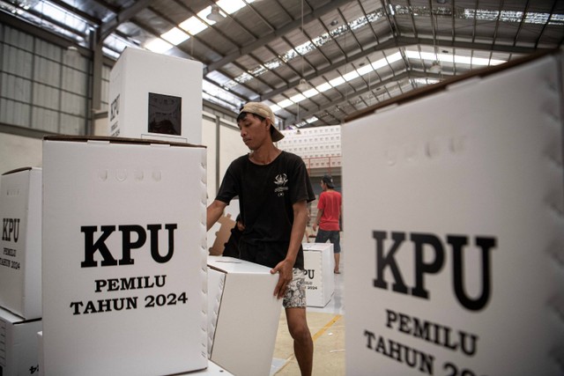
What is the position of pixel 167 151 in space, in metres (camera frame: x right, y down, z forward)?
(-0.28, -0.09, 0.94)

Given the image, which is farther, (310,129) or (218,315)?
(310,129)

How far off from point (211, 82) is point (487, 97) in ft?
38.7

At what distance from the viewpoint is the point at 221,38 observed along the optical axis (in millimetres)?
9664

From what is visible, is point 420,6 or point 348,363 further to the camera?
point 420,6

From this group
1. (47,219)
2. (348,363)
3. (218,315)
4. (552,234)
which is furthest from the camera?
(218,315)

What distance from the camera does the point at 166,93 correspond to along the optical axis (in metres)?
2.17

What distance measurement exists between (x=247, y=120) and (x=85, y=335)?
1164 mm

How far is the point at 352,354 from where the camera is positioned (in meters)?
0.65

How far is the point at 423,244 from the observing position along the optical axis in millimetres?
538

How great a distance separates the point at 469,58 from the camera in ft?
38.7

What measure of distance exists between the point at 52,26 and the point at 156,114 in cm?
792

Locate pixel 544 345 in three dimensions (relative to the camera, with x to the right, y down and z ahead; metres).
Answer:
(0.29, 0.18, 0.42)

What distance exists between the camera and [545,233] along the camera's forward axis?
411mm

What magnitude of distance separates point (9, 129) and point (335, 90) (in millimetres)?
11232

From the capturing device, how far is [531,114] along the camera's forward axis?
0.41 meters

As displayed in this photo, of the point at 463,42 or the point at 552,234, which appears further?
the point at 463,42

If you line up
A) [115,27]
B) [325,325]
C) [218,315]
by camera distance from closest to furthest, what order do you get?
[218,315]
[325,325]
[115,27]

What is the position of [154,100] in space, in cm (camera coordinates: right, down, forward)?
(-72, -49, 212)

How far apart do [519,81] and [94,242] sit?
0.88 m

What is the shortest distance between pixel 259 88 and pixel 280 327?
1095 cm

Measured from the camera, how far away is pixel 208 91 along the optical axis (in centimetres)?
1194

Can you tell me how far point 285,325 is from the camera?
2969mm
